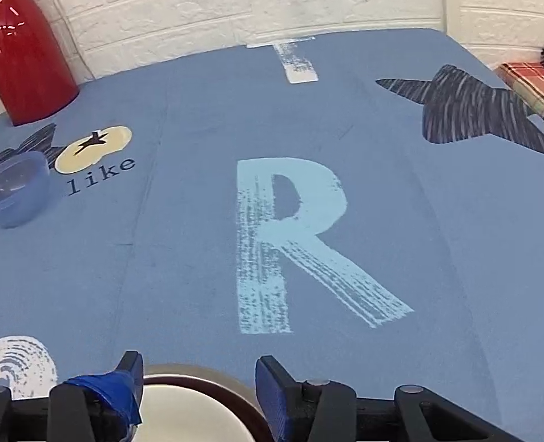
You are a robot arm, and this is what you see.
**Question:** I'd like the distance from the camera to the point at (410,426). (in cm) Tell me briefly.
**Answer:** In camera coordinates, the point at (410,426) has a depth of 7.4 centimeters.

**Question:** I'd like the distance from the camera to the red-rimmed white bowl @ (198,434). (in cm) Tell me briefly.
**Answer:** In camera coordinates, the red-rimmed white bowl @ (198,434) has a depth of 19.2 centimeters.

**Question:** I'd like the distance from the camera to the point at (72,22). (in cm) Tell me briefly.
**Answer:** In camera coordinates, the point at (72,22) has a depth of 64.8 centimeters.

**Question:** I'd like the distance from the camera to the point at (451,100). (in cm) Tell me briefly.
**Answer:** In camera coordinates, the point at (451,100) has a depth of 47.0 centimeters.

